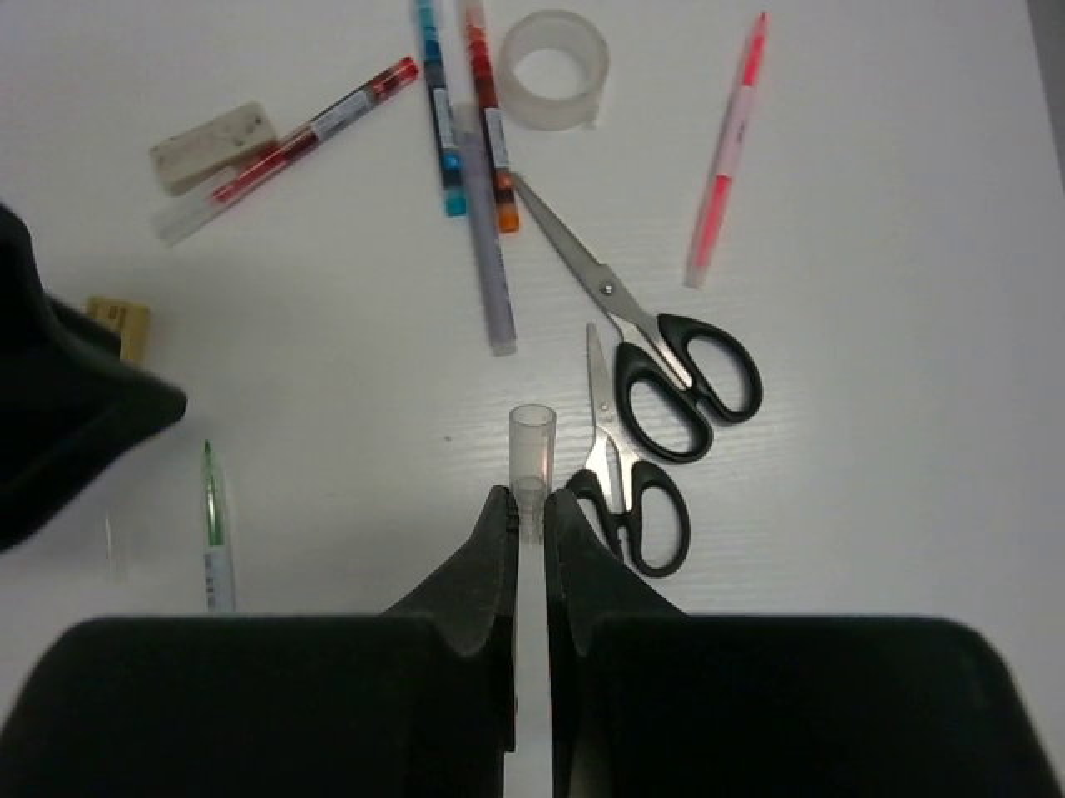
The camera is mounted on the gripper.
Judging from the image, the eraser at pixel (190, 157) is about 0.055 metres long.
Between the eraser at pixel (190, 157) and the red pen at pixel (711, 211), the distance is 0.239 metres.
